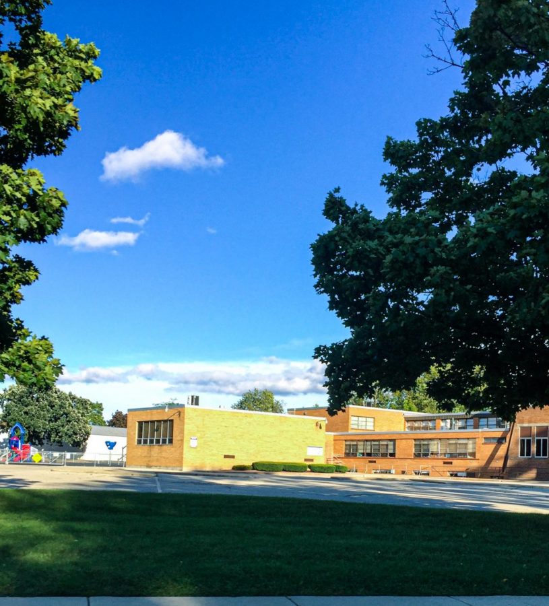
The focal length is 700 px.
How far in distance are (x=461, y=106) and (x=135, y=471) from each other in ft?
110

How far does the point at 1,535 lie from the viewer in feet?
34.1

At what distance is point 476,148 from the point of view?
18.4m

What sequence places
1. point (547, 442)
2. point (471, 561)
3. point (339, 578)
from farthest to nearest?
point (547, 442), point (471, 561), point (339, 578)

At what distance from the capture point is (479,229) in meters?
13.2

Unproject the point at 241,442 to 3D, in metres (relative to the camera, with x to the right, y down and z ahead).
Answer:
(-2.74, 11.53, 58.19)

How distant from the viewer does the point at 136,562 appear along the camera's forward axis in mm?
8844

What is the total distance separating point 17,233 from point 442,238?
9217mm

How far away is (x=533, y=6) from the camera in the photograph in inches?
571

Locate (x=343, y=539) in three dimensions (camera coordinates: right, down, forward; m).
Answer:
(1.17, 3.99, 11.84)

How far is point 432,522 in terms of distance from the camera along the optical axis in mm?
15336

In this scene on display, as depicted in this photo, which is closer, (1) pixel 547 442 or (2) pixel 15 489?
(2) pixel 15 489

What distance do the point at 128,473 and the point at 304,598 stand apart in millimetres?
35160

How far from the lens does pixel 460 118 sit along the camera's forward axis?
64.3 ft

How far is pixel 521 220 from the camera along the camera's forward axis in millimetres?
12336

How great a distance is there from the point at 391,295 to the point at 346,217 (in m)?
4.14

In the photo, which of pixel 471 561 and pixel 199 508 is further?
pixel 199 508

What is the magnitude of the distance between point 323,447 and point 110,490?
45202 mm

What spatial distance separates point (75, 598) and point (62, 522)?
5957 mm

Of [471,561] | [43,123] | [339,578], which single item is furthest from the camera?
[43,123]

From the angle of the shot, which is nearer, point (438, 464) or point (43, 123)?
point (43, 123)

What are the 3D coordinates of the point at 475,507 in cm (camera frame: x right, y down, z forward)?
(648, 660, 2266)

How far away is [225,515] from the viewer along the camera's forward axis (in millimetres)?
15758
